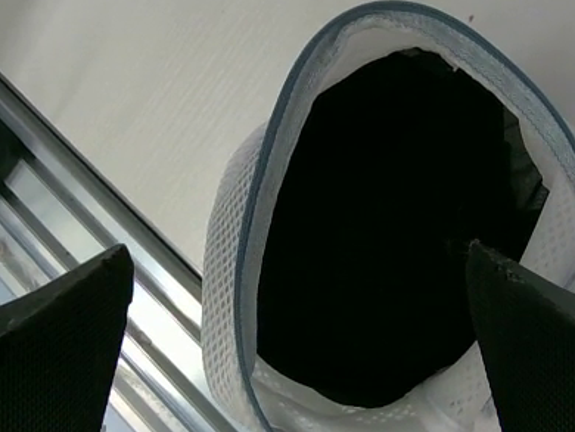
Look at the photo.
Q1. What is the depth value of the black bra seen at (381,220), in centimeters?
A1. Estimated at 24.1 centimeters.

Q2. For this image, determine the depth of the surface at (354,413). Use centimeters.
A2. It's roughly 24.1 centimeters from the lens.

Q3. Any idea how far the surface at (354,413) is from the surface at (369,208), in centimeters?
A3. It's about 8.4 centimeters.

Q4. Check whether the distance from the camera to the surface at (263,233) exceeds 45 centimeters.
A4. no

